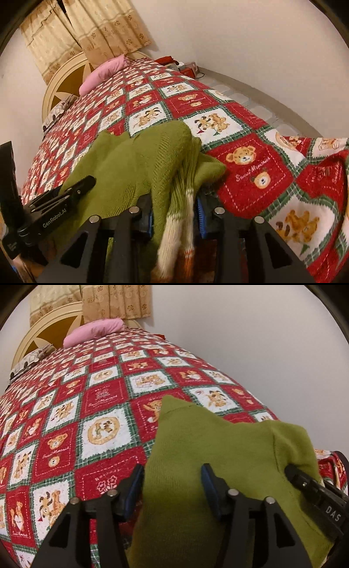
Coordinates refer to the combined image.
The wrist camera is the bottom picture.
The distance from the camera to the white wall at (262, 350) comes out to 72 cm.
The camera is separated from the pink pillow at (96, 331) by 69 cm.
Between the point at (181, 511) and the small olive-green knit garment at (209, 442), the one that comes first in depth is the point at (181, 511).
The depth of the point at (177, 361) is 34 cm.
